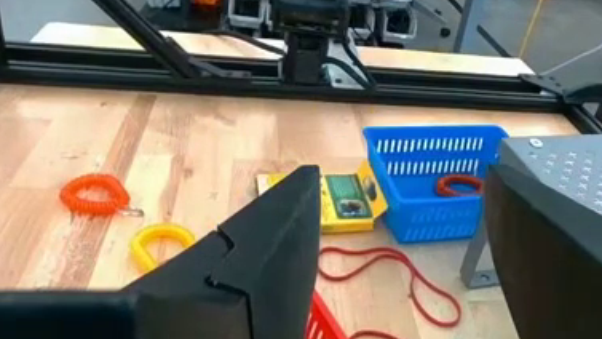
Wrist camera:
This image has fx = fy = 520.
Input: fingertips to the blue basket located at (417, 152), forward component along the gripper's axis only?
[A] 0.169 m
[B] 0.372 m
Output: B
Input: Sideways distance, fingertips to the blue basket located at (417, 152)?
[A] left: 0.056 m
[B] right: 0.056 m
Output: B
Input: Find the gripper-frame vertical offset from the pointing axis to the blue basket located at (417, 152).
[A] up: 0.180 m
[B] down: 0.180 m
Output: B
